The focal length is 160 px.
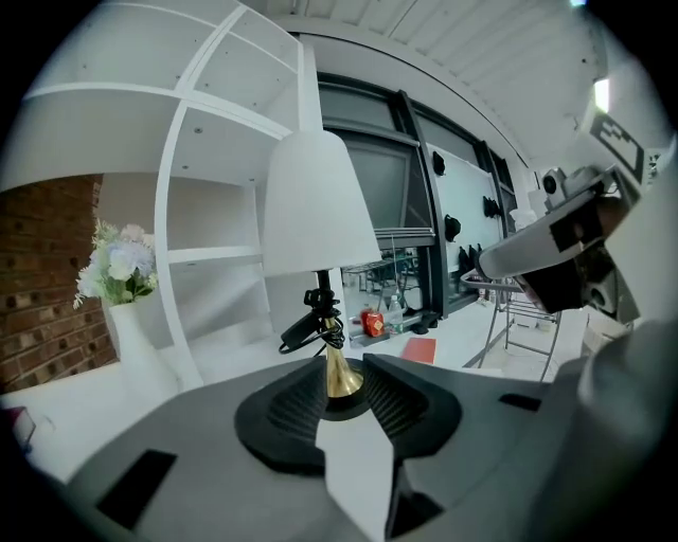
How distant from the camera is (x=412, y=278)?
1.305 metres

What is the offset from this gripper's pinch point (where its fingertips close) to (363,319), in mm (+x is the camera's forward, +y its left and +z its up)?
(981, -151, -273)

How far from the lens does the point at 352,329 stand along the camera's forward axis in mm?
1120

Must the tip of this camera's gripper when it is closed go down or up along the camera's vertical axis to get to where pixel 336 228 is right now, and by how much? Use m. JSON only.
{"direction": "up", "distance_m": 0.097}

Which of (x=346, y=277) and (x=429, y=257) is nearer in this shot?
(x=346, y=277)

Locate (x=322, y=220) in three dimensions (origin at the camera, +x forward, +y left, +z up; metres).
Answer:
(0.149, 0.018, 0.050)

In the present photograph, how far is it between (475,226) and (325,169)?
79.33 inches

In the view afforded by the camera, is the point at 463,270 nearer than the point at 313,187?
No

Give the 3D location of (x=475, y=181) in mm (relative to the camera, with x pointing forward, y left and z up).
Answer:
(1450, -1630, 1116)

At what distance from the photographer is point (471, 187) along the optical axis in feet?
4.654

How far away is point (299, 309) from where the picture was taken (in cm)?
39.1

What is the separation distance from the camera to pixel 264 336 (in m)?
0.434

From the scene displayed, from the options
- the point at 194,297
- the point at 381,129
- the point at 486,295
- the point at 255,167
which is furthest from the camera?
the point at 486,295

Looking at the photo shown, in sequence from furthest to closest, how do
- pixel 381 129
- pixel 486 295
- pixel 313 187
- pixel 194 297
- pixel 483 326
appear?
pixel 486 295, pixel 483 326, pixel 381 129, pixel 194 297, pixel 313 187

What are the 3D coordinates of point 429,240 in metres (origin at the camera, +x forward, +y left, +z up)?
(1.117, -0.673, 0.245)

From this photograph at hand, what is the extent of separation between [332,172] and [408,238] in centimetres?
101.1

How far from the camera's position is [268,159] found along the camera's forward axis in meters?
0.312

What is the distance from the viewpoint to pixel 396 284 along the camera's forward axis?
1.214m

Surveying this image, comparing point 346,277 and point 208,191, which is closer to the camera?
point 208,191

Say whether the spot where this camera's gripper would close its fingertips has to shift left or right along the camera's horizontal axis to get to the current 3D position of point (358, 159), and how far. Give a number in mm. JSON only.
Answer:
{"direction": "right", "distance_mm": 116}

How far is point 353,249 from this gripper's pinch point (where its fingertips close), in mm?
89

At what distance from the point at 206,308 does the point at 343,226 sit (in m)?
0.538

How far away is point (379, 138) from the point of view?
0.955m

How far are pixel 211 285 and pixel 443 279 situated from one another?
140.3cm

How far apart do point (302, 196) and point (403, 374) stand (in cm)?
17.1

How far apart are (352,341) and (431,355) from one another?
1.485 ft

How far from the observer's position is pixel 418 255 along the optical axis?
1.307 metres
